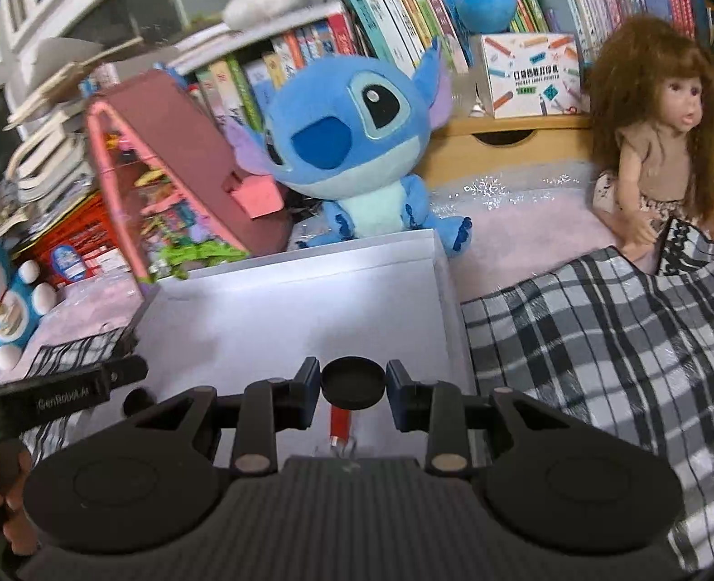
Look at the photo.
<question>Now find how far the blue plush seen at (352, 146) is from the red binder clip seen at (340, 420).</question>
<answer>187 mm</answer>
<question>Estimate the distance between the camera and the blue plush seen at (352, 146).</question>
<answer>230 mm</answer>
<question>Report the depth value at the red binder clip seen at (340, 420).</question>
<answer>195 mm</answer>
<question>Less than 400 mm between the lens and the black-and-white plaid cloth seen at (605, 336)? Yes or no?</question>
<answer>yes</answer>
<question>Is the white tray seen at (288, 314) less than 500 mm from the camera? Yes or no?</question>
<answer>yes</answer>
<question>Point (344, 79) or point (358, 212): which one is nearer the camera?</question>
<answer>point (344, 79)</answer>
